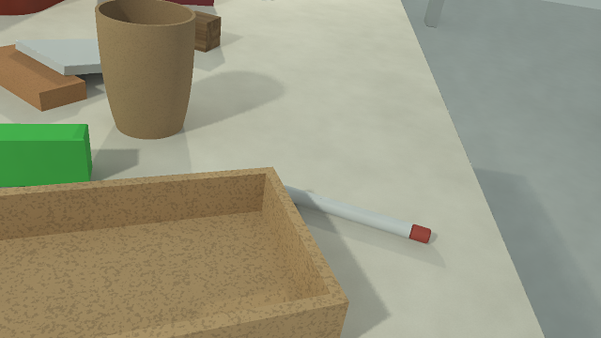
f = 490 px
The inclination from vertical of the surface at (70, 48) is 81 deg.
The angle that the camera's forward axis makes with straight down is 58 deg.
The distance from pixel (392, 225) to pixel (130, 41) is 0.192 m.
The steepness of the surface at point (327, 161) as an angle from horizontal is 0 deg.
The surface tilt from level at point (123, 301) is 0 deg.
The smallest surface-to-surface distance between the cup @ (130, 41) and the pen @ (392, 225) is 0.079 m.
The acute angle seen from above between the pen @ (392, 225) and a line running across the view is 18 deg.
